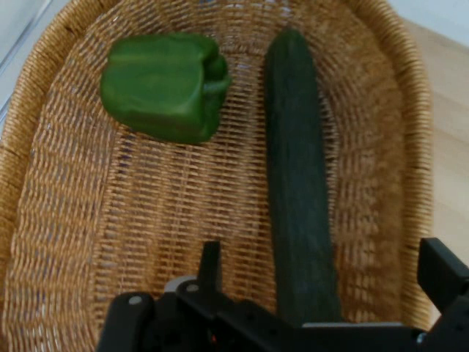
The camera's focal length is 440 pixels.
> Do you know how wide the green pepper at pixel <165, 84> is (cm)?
8.3 centimetres
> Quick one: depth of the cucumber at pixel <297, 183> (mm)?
271 millimetres
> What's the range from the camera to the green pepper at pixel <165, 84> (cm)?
28.9 centimetres
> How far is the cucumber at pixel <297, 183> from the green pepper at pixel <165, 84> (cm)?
10.7 centimetres
